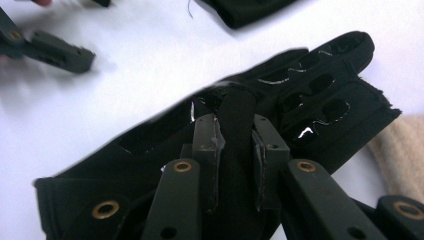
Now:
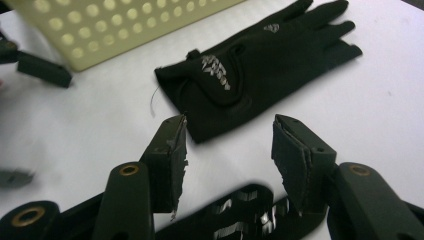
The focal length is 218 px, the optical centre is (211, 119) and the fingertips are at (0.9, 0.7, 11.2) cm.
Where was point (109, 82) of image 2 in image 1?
[146, 0]
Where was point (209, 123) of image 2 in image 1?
[245, 10]
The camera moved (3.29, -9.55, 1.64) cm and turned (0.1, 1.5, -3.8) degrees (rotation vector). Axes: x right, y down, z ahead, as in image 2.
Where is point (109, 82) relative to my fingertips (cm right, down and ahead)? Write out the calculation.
Match in image 1: (146, 0)
Lens distortion: small
With the camera's turn undone = (146, 0) rotated by (-0.1, -1.5, 3.8) degrees = (148, -5)
Disparity in y = -5 - 82 = -87 px
Pixels from centre = -5 - 119 = -124 px
Depth = (focal length × move down - pixels from centre × move ahead) / disparity = (218 × (-9.55) - (-124) × 1.64) / (-87) = (-2081.9 - (-203.36)) / (-87) = -1878.54 / (-87) = 21.6 cm
Right of the camera = (x - centre x) × depth / focal length = (109 - 211) × 21.6 / 218 = -10.1 cm
Down from the camera = (y - centre y) × depth / focal length = (82 - 119) × 21.6 / 218 = -3.7 cm
Offset = (right, down, depth) - fingertips = (-10.1, -3.7, 21.6) - (0.9, 0.7, 11.2) = (-11.0, -4.4, 10.4) cm
Is that point where the fingertips would close? no
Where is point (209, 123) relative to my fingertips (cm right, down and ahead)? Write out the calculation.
Match in image 1: (245, 10)
Lens distortion: small
With the camera's turn undone = (245, 10) rotated by (-0.1, -1.5, 3.8) degrees = (246, 13)
Disparity in y = 13 - 123 = -110 px
Pixels from centre = 13 - 119 = -106 px
Depth = (focal length × move down - pixels from centre × move ahead) / disparity = (218 × (-9.55) - (-106) × 1.64) / (-110) = (-2081.9 - (-173.84)) / (-110) = -1908.06 / (-110) = 17.3 cm
Right of the camera = (x - centre x) × depth / focal length = (209 - 211) × 17.3 / 218 = -0.2 cm
Down from the camera = (y - centre y) × depth / focal length = (123 - 119) × 17.3 / 218 = 0.3 cm
Offset = (right, down, depth) - fingertips = (-0.2, 0.3, 17.3) - (0.9, 0.7, 11.2) = (-1.1, -0.4, 6.1) cm
Is that point where the fingertips would close? no
